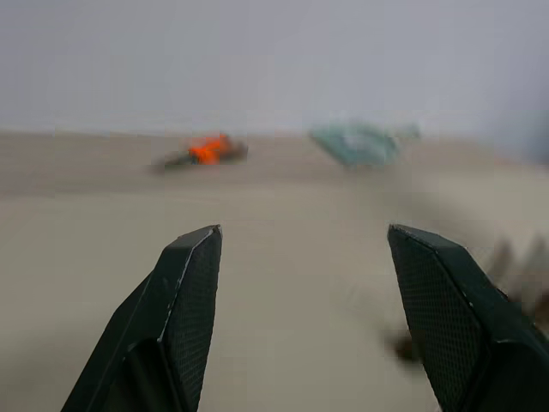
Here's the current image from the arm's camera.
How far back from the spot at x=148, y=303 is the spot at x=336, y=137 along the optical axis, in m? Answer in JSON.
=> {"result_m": 0.612}
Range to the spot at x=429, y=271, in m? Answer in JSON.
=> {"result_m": 0.078}
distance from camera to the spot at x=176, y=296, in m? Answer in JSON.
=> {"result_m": 0.065}
